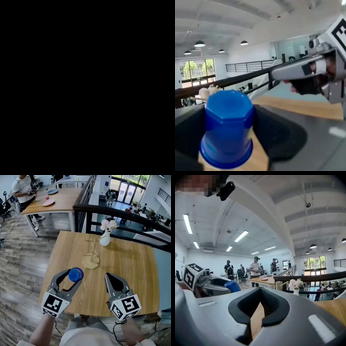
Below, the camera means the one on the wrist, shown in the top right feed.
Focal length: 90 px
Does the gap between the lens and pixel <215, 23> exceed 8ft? Yes.
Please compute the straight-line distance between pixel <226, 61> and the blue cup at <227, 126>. It comes to 24ft.
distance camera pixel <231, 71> Close to 22ft.
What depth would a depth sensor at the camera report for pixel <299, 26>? Looks like 16ft.
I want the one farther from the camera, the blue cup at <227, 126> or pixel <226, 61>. Looks like pixel <226, 61>.
